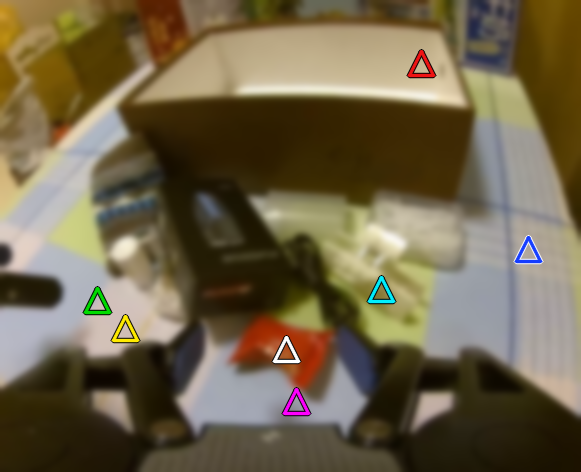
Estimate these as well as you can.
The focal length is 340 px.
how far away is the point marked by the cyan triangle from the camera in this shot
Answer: Measured from the camera, the point marked by the cyan triangle is 25.5 centimeters away.
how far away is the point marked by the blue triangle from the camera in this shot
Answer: The camera depth at the point marked by the blue triangle is 27.9 centimeters.
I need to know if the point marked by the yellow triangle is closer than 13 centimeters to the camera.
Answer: no
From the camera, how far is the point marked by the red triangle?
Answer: The camera's distance to the point marked by the red triangle comes out to 42.3 centimeters.
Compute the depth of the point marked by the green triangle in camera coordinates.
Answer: Along the camera's viewing axis, the point marked by the green triangle is 30.1 centimeters out.
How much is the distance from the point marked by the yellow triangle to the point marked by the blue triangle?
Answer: A string stretched from the point marked by the yellow triangle to the point marked by the blue triangle would measure 38.1 centimeters.
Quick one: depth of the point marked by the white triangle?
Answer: The point marked by the white triangle is at a depth of 22.4 centimeters.
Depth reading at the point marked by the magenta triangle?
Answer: The point marked by the magenta triangle lies at roughly 22.6 centimeters from the camera.
